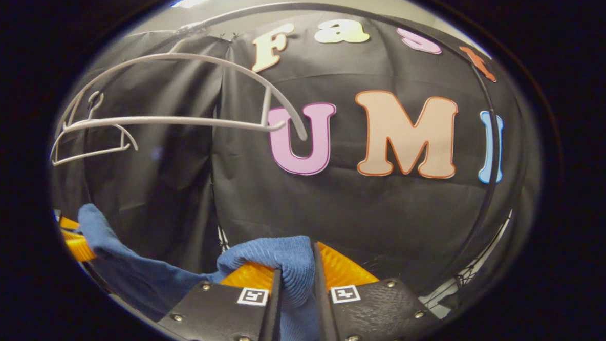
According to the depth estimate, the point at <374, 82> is 43.2 cm from the camera.
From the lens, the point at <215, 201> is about 78.8 cm away.
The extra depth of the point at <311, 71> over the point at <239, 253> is 42.2 cm.
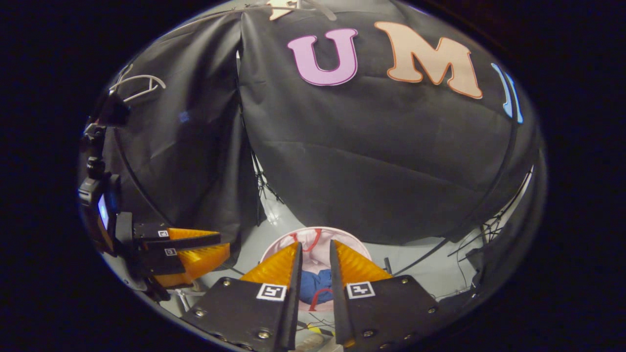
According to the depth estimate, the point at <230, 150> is 73.8 cm from the camera.
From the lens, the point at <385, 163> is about 54.7 cm away.
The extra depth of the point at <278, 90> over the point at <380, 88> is 17.1 cm.
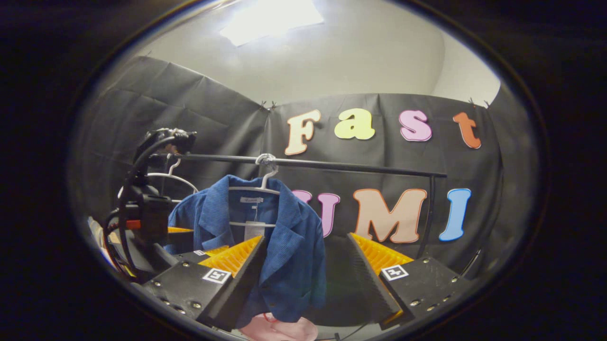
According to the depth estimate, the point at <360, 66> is 86.6 cm from the camera.
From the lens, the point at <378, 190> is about 64.8 cm away.
